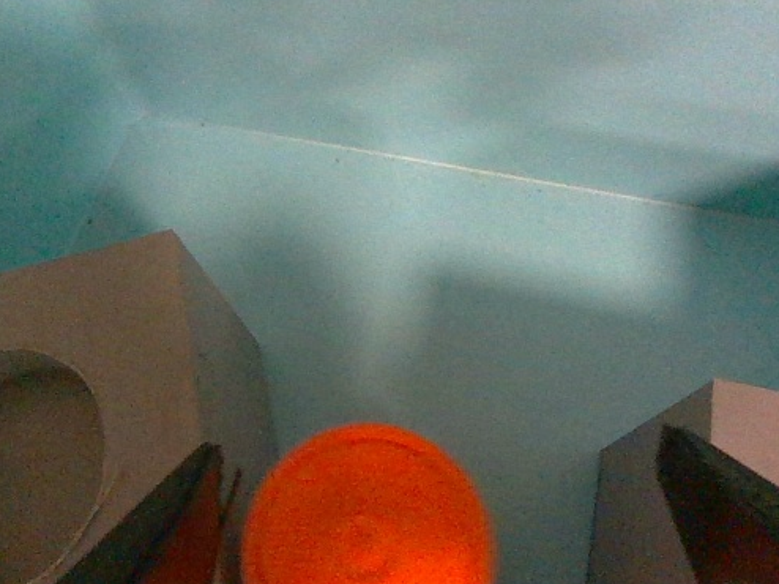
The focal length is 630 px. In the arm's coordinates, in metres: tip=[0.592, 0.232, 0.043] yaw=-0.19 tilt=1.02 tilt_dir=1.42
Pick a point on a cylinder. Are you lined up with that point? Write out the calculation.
Cylinder: pixel (366, 543)
Where the gripper would land if it went straight down: (412, 474)
Offset right in the picture ≈ -0.008 m
Offset up in the picture ≈ -0.012 m
Picture right, in the arm's axes = (cos(yaw), sin(yaw)) = (cos(-0.19), sin(-0.19)) = (0.982, -0.189)
Picture up, in the arm's axes = (-sin(yaw), cos(yaw)) = (0.189, 0.982)
Move = offset right × picture right + offset up × picture up = -0.008 × (0.982, -0.189) + (-0.012) × (0.189, 0.982) = (-0.010, -0.010) m
Target = tip + move = (0.592, 0.232) + (-0.010, -0.010) = (0.582, 0.222) m
Length of the move = √((-0.010)² + (-0.010)²) = 0.014 m
Lined up (within 0.02 m)? 0.014 < 0.02, so yes
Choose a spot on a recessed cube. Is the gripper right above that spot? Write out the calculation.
Recessed cube: pixel (18, 428)
Where the gripper would land if it went straight down: (412, 474)
Offset right in the picture ≈ -0.086 m
Offset up in the picture ≈ 0.013 m
Picture right, in the arm's axes = (cos(yaw), sin(yaw)) = (cos(-0.19), sin(-0.19)) = (0.982, -0.189)
Picture up, in the arm's axes = (-sin(yaw), cos(yaw)) = (0.189, 0.982)
Move = offset right × picture right + offset up × picture up = -0.086 × (0.982, -0.189) + 0.013 × (0.189, 0.982) = (-0.082, 0.029) m
Target = tip + move = (0.592, 0.232) + (-0.082, 0.029) = (0.510, 0.261) m
Length of the move = √((-0.082)² + 0.029²) = 0.087 m
Lined up (within 0.02 m)? 0.087 ≥ 0.02, so no
